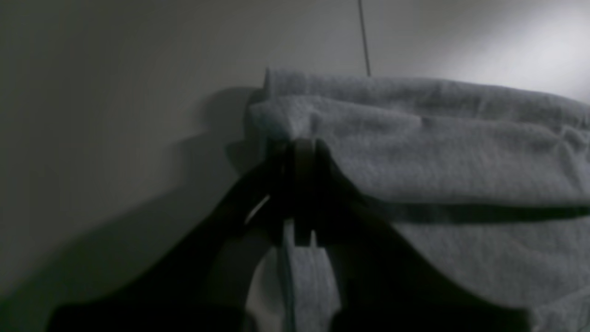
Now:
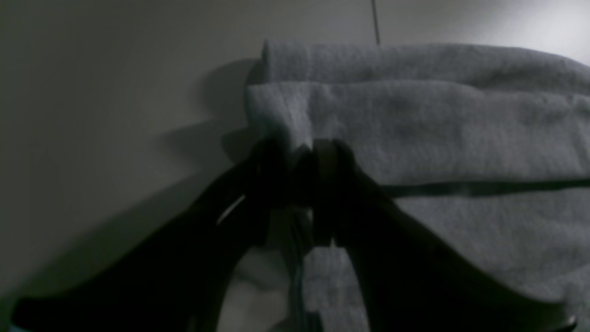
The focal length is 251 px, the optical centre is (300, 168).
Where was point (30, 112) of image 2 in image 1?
[36, 159]
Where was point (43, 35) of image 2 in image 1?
[51, 85]
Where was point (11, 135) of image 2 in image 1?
[17, 181]
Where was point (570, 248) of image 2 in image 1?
[551, 280]
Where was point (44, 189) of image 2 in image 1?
[46, 233]
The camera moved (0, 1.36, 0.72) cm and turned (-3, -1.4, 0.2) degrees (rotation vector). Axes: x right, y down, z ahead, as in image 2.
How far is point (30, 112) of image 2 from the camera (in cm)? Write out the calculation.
Same point in image 1: (36, 159)
Lens distortion: too large to triangulate
Depth by eye ≈ 10.0 cm
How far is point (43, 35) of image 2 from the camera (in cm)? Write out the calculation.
Same point in image 1: (51, 85)
Lens distortion: too large to triangulate
Depth by eye ≈ 10.3 cm
